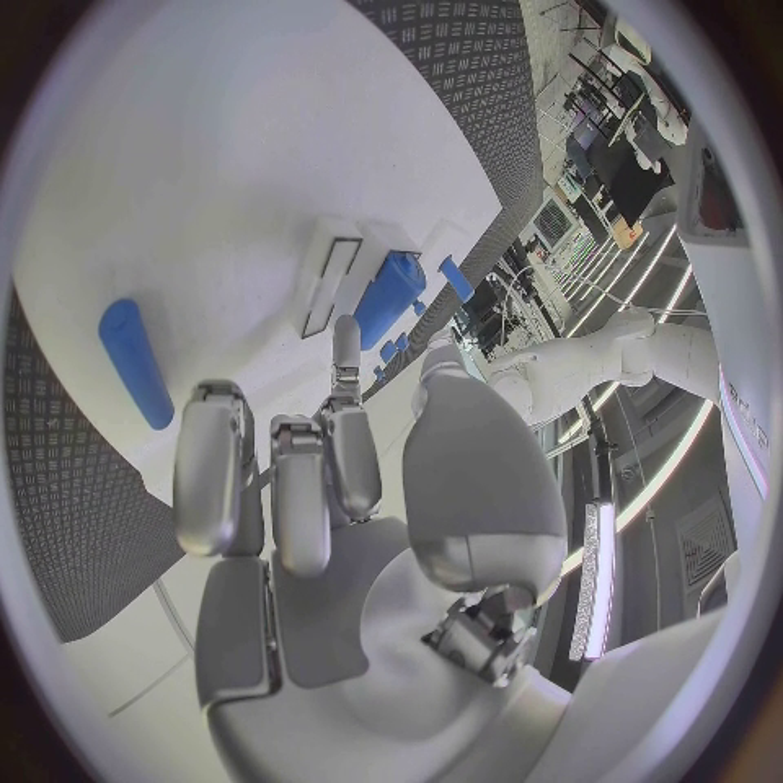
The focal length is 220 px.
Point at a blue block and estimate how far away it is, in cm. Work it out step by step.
Position in the image: (389, 299)
Edge pixels: (367, 288), (404, 311)
Size in the image = √((404 − 367)² + (311 − 288)²) = 44 px
Actual size ≈ 2.5 cm
Depth = focal length × actual size ÷ size in the image = 220 × 2.5 ÷ 44 = 12.5 cm
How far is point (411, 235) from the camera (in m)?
0.147
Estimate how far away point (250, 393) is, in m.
0.142
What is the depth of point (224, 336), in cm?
9.0
